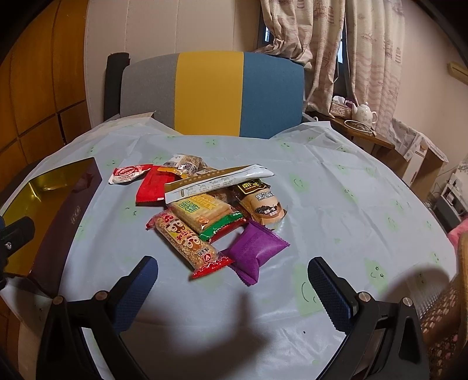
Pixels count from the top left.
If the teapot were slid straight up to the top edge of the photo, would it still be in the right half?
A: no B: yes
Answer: B
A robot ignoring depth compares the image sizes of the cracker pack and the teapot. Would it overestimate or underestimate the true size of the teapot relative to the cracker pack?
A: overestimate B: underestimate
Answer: B
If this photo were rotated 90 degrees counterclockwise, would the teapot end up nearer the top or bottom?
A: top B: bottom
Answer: A
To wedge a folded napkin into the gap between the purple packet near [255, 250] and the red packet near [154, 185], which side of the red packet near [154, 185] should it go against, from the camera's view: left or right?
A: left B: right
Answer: B
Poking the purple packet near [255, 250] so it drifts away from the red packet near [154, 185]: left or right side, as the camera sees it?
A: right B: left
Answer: B
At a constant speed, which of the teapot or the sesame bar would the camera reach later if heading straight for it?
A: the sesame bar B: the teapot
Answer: B
